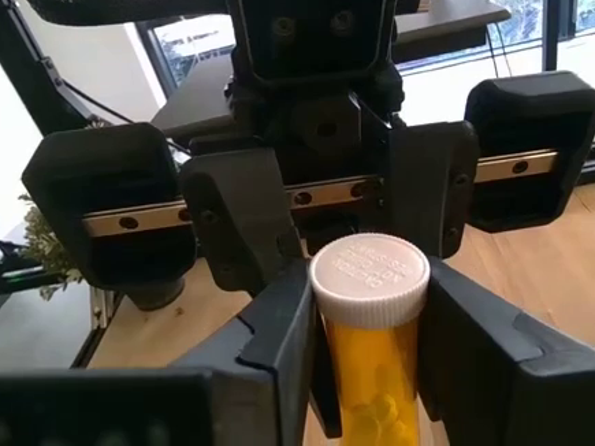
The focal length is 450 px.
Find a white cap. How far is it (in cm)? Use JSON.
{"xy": [368, 268], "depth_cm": 9.5}
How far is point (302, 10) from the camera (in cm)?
13.5
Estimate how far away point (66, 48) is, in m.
3.147
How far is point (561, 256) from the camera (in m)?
0.477
